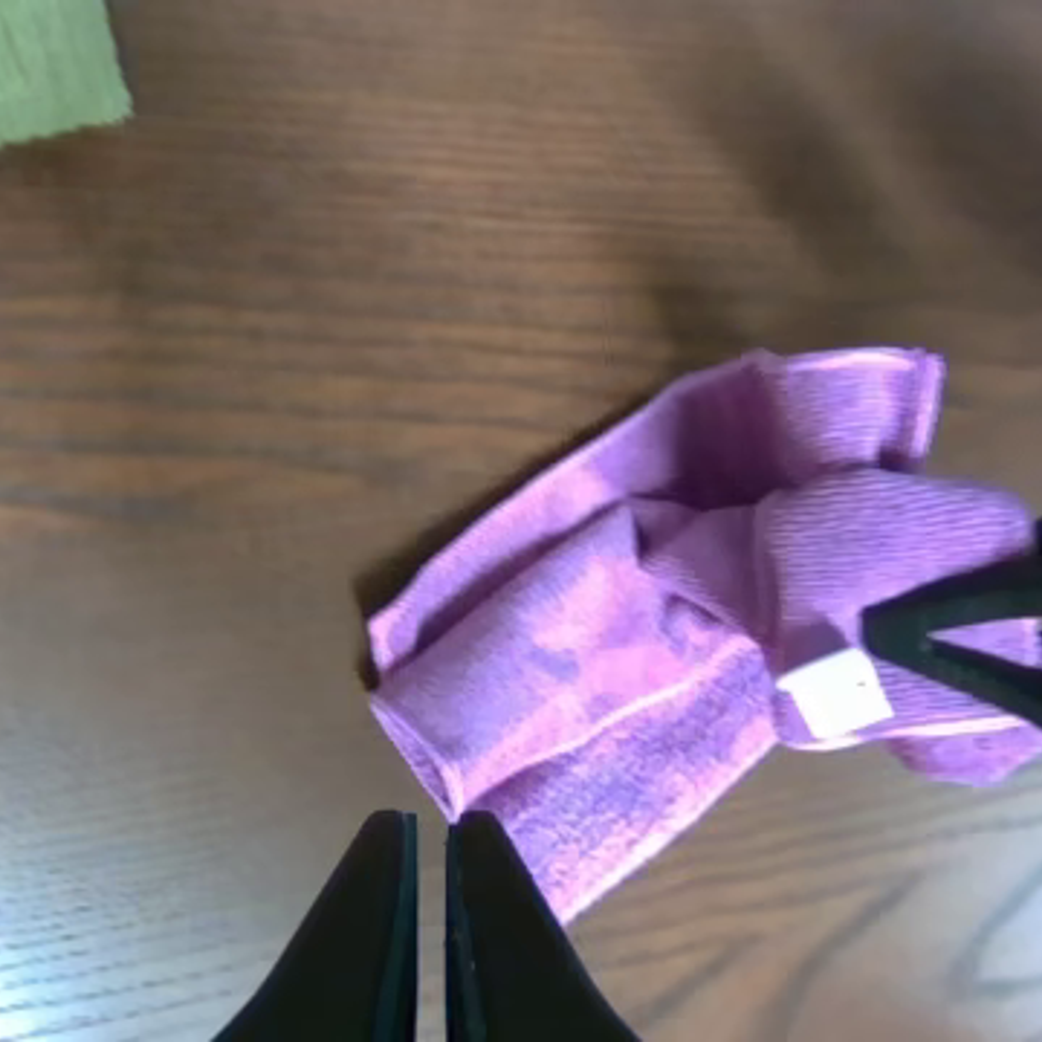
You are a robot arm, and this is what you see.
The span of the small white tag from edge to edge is 2 cm.
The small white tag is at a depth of 25 cm.
